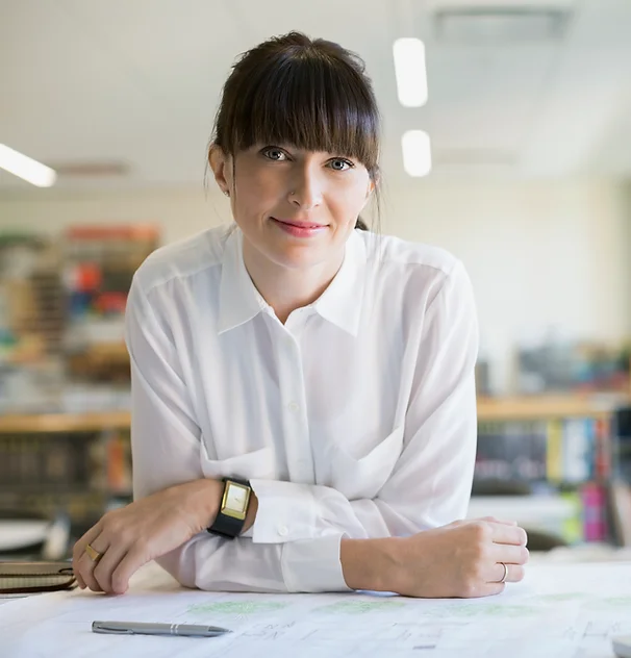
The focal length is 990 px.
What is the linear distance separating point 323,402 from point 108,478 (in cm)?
414

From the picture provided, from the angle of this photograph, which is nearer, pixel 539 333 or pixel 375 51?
pixel 375 51

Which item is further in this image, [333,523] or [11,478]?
[11,478]

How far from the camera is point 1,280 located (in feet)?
25.4

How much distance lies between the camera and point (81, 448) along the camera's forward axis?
5.29 m

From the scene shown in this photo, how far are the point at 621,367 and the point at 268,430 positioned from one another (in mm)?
6589

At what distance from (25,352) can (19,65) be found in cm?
364

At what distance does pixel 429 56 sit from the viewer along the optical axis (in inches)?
174

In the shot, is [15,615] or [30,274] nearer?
[15,615]

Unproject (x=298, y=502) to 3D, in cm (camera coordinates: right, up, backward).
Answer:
(-2, -22, -125)

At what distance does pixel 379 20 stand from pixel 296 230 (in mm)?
3007

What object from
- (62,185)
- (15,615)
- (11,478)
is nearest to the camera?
(15,615)

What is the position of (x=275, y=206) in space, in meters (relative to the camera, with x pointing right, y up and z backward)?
(-0.05, 0.15, -1.21)

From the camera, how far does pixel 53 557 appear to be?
10.2ft

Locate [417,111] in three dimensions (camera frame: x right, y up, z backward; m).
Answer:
(0.55, 1.17, -5.32)

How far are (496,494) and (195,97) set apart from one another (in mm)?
2524

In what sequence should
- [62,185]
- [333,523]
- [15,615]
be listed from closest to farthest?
[15,615]
[333,523]
[62,185]

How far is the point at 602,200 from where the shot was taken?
24.8 ft

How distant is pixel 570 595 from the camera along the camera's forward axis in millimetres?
1139

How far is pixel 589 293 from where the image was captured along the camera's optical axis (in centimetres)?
757

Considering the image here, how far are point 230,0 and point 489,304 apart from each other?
4.37 m

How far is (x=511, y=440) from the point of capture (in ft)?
16.2

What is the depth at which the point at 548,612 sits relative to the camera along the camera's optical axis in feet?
3.38
